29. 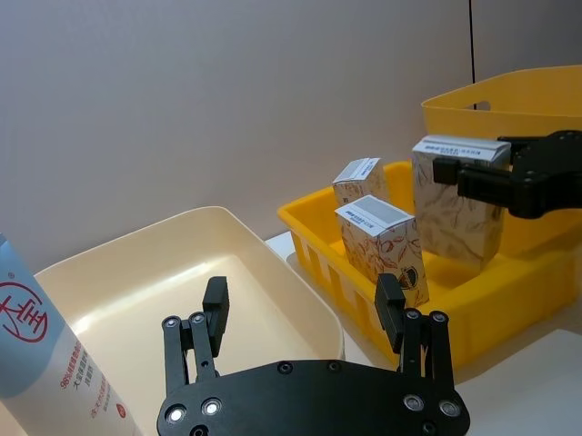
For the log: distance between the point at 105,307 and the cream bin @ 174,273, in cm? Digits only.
8.9
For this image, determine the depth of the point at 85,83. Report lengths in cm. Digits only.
37.6
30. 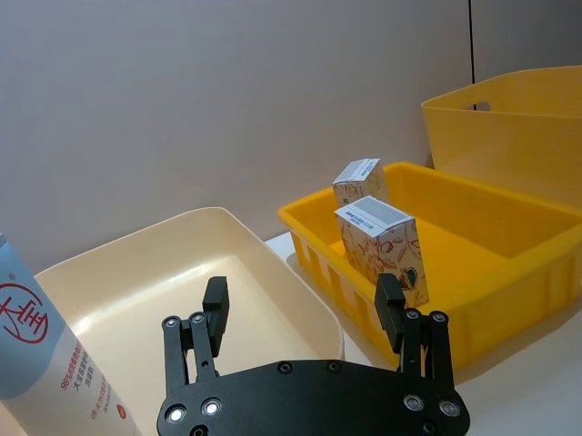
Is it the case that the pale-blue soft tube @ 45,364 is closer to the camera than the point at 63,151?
yes
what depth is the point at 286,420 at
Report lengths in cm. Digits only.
10.9
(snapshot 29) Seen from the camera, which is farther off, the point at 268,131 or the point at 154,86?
point at 268,131
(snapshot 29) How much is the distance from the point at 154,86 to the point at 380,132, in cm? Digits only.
31.5
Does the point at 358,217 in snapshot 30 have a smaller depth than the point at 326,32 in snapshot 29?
yes
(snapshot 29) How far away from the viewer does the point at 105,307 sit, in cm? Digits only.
43.5
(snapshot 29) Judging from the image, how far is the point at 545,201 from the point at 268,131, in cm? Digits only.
33.1
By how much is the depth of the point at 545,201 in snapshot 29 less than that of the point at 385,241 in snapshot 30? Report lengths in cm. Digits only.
4.3
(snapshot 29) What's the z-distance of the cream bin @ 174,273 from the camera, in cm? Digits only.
46.2
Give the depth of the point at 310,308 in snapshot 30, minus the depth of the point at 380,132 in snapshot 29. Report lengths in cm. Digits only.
-26.6
